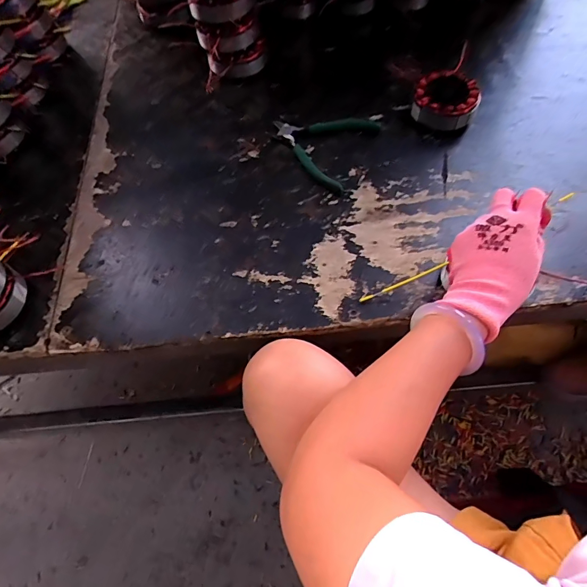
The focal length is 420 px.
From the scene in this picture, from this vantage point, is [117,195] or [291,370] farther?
[117,195]

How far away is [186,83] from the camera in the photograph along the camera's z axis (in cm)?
63.2

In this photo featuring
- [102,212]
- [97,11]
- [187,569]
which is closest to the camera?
[102,212]

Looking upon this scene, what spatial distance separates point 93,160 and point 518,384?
0.831 meters

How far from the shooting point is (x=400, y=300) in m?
0.448

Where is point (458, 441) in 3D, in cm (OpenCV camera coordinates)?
(35.8, 32.2, 90.3)

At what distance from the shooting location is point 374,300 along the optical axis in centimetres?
44.9

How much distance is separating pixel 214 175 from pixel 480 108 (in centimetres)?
38.9

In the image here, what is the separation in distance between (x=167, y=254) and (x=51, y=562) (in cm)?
76.9

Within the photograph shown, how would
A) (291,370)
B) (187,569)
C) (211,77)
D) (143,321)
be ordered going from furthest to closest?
(187,569)
(211,77)
(143,321)
(291,370)

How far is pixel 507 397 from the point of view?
0.929 m

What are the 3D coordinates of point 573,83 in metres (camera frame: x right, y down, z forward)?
(0.400, -0.301, 0.593)

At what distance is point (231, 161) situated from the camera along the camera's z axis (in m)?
0.560

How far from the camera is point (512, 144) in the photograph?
0.543m

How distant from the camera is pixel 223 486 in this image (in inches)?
34.75

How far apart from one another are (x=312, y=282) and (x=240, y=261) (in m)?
0.088

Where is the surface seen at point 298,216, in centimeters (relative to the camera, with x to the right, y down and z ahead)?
(0.6, -9.6, 51.4)

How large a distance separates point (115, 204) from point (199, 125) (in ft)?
0.562

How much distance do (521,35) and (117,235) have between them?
0.690 meters

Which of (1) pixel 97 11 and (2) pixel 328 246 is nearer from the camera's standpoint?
(2) pixel 328 246

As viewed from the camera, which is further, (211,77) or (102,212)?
(211,77)

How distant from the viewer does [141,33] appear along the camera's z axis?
0.698m

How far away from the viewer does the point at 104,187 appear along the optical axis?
0.545 meters
